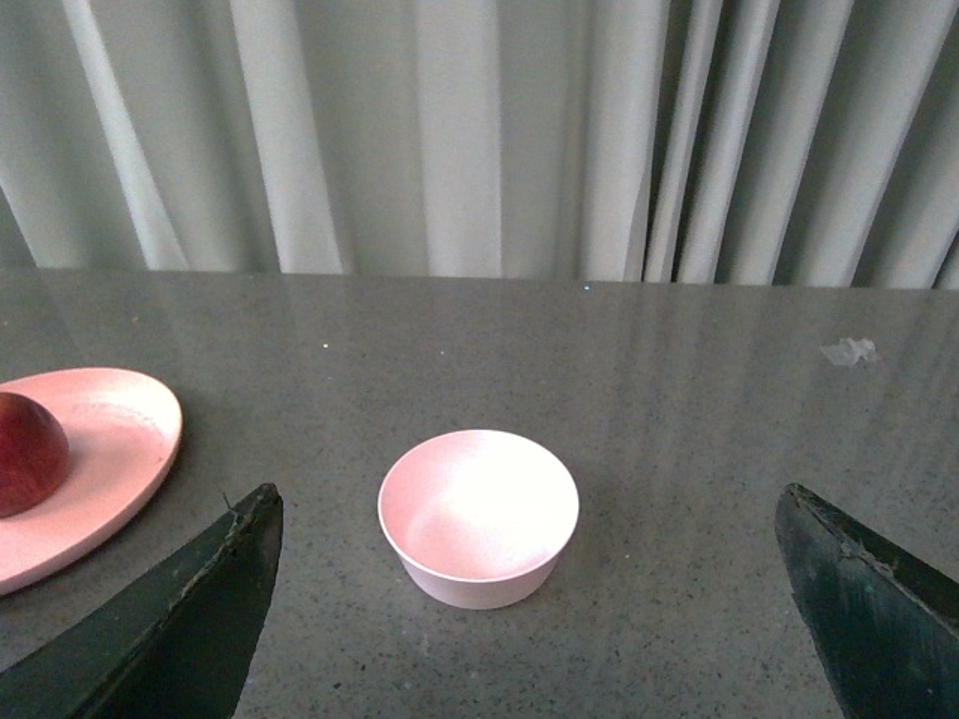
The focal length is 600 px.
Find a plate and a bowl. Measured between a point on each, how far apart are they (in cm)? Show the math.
Plate: pixel (105, 451), depth ~ 45.2 cm
Bowl: pixel (477, 517), depth ~ 40.2 cm
Gap in the image plane ~ 28.6 cm
Depth gap = 45.2 - 40.2 = 5.0 cm
Distance = sqrt(gap in the image plane**2 + depth gap**2) = sqrt(28.6**2 + 5.0**2) = 29.0 cm
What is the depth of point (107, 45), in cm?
58.7
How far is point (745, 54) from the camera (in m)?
0.544
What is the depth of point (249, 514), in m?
0.088
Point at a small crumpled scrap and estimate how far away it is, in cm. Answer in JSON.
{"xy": [850, 352], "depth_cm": 58.4}
